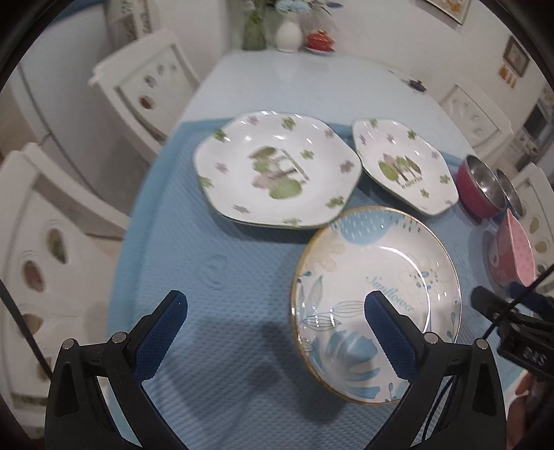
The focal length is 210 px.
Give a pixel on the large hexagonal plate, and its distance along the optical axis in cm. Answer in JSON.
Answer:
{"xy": [277, 170], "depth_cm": 24.8}

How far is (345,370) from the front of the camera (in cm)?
14.8

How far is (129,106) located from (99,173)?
2.001 ft

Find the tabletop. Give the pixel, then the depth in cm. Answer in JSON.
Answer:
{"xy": [294, 79], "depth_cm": 40.8}

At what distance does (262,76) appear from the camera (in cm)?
41.1

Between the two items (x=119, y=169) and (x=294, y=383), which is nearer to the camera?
(x=294, y=383)

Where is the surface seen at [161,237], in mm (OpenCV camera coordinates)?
(-120, 8, 202)

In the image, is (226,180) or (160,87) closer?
(226,180)

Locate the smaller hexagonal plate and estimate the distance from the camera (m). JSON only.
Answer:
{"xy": [404, 163], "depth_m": 0.276}

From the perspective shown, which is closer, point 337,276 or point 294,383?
point 294,383

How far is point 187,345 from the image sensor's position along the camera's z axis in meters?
0.157

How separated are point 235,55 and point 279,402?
0.820 m

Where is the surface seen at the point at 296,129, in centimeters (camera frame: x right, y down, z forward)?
(3.0, -13.9, 26.9)

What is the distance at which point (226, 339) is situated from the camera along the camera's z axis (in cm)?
16.4

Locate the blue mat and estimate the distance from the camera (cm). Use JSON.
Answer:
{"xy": [207, 248], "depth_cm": 20.1}

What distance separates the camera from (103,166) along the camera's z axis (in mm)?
658

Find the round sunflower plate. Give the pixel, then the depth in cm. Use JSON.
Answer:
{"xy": [378, 277], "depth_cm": 19.6}

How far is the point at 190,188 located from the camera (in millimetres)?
231

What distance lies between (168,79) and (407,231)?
0.574m

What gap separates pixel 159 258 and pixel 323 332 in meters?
0.172

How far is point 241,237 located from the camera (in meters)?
0.209

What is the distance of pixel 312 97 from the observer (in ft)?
1.193
